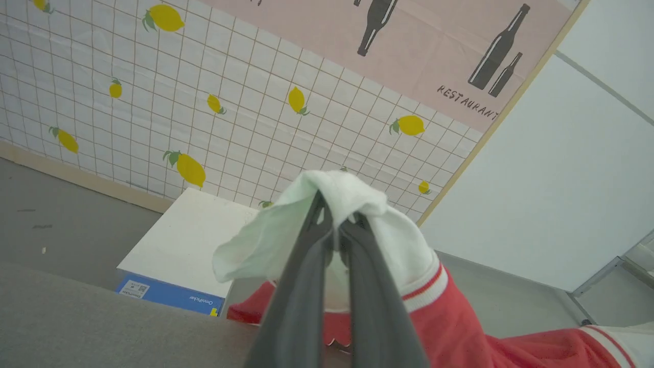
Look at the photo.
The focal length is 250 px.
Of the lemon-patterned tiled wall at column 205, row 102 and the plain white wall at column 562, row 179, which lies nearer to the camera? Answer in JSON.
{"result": "lemon-patterned tiled wall"}
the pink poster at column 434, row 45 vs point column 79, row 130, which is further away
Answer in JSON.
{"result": "point column 79, row 130"}
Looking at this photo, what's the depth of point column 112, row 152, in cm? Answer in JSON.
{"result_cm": 66.4}
